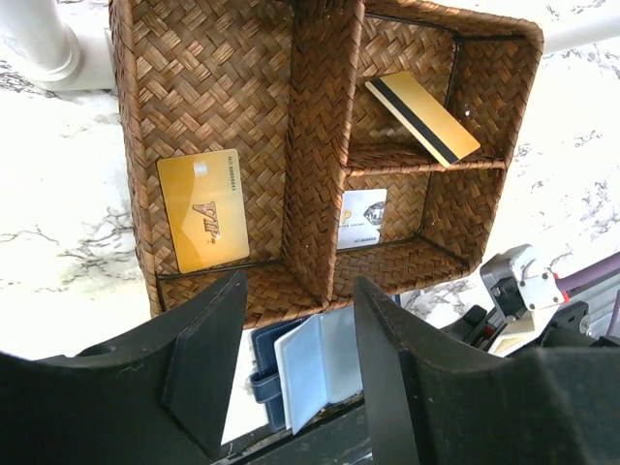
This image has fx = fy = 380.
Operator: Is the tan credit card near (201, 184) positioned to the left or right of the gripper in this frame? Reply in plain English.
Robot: To line up with the tan credit card near (201, 184), the gripper must shift left.
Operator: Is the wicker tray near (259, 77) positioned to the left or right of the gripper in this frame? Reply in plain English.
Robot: To line up with the wicker tray near (259, 77), the gripper must shift left.
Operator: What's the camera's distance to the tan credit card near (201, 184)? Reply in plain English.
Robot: The estimated depth of the tan credit card near (201, 184) from the camera is 256 millimeters.
